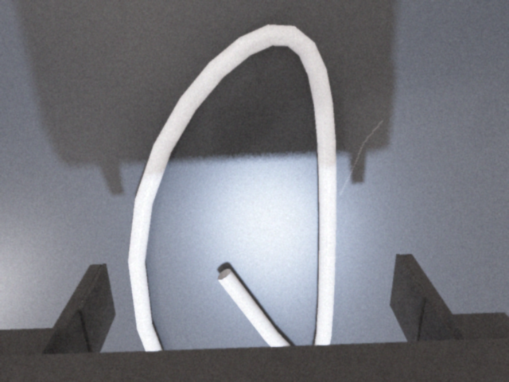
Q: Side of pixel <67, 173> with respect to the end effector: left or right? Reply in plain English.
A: In the photo, pixel <67, 173> is found to the left of the gripper.
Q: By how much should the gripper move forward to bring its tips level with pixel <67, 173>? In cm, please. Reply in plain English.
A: Measured along the approach axis, the fingertips are short of pixel <67, 173> by 4.5 centimeters.
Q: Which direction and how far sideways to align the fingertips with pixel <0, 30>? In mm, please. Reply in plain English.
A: The sideways correction needed to align the end effector with pixel <0, 30> is 87 millimeters left.
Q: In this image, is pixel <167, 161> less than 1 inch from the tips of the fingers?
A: no
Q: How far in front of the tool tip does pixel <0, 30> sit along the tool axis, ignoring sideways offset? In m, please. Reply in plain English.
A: Along the gripper's pointing direction, pixel <0, 30> lies ahead of the fingertips by 0.045 meters.
